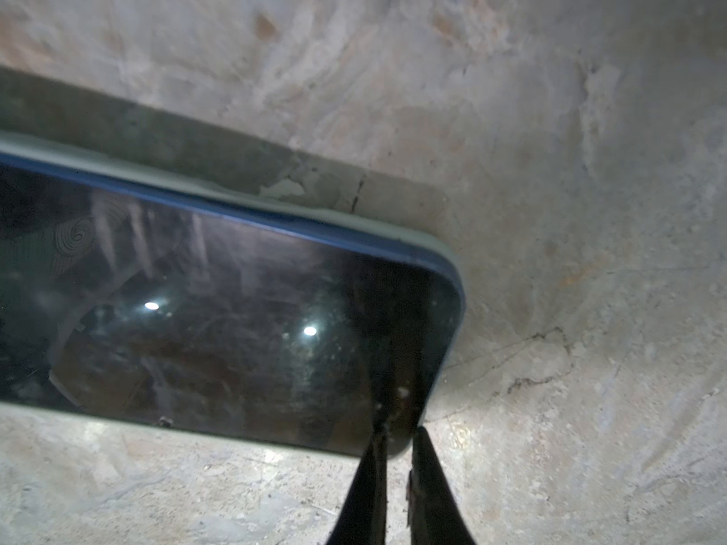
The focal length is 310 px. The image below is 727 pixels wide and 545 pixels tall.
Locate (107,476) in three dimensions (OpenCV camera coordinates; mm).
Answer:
(-92, 69, 124)

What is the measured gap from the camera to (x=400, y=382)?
88 mm

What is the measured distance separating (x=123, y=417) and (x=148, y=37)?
0.100 m

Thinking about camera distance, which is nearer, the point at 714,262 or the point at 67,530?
the point at 714,262

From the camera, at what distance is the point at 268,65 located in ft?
0.235

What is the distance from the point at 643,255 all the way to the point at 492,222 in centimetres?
4.6

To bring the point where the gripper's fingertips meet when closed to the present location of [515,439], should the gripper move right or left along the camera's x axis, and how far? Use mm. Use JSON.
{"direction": "right", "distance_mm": 46}

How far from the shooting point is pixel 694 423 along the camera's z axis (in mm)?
99

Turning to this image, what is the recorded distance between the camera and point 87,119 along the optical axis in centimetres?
7.9

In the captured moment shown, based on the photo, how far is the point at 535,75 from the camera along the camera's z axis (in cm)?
6.7

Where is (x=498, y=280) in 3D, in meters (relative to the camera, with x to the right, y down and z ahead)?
(0.040, 0.002, 0.086)

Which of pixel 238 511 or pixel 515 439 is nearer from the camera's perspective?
pixel 515 439

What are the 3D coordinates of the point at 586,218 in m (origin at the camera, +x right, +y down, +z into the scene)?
(0.061, -0.014, 0.077)

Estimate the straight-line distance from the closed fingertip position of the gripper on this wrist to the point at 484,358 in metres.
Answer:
0.038

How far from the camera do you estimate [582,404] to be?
0.099 m

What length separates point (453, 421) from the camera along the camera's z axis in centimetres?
10.5

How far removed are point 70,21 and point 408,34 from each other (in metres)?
0.073

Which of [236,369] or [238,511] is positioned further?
[238,511]

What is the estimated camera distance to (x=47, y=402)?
0.105m

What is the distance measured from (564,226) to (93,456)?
0.562 feet

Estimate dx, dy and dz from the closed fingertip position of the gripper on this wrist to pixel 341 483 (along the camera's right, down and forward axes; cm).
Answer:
(-1.7, 2.6, 2.4)

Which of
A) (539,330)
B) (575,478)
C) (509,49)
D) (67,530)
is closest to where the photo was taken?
(509,49)

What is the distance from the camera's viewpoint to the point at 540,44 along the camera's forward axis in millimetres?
65

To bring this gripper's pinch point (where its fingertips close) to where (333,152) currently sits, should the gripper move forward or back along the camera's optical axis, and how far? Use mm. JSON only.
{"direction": "back", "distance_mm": 17}

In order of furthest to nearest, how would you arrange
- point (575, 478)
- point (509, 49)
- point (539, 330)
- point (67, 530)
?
point (67, 530), point (575, 478), point (539, 330), point (509, 49)

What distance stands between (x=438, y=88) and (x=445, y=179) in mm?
20

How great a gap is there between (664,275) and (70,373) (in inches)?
6.89
